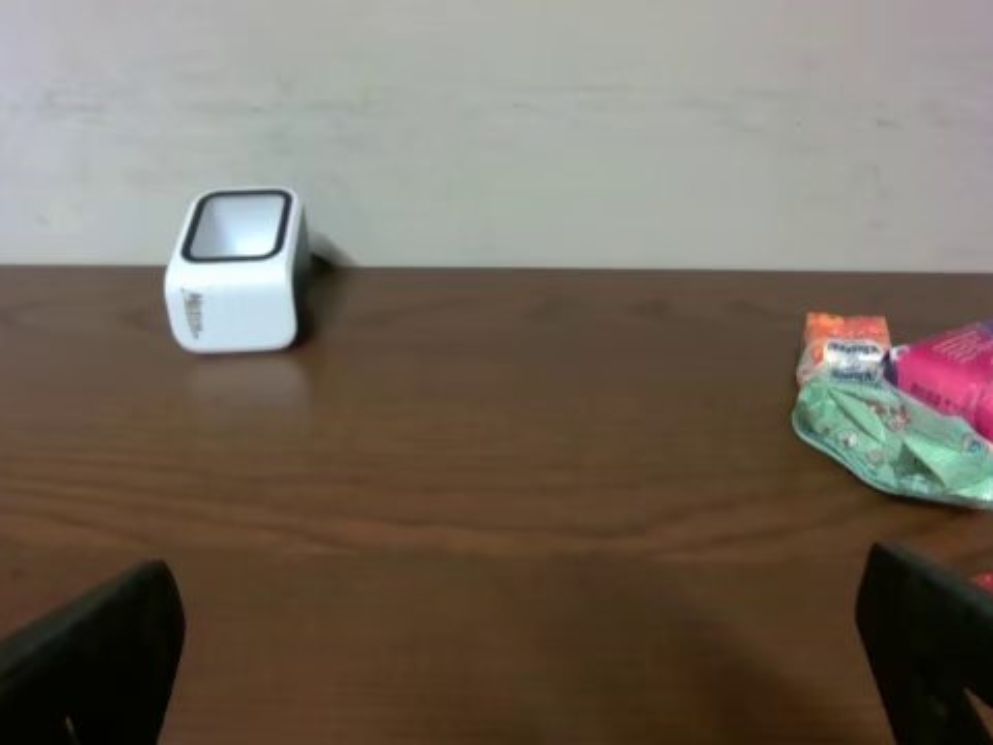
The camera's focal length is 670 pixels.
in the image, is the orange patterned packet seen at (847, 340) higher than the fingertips Yes.
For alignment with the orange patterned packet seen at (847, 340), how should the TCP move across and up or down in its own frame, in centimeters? 21.9 centimetres to the right and 9.2 centimetres down.
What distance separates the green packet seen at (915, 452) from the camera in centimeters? 32.4 centimetres.
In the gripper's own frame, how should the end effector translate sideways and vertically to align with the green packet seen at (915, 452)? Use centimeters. 19.8 centimetres to the right and 10.0 centimetres down.
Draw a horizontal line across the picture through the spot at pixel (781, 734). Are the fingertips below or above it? Above.
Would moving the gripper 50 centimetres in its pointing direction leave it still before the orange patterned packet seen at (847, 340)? No.
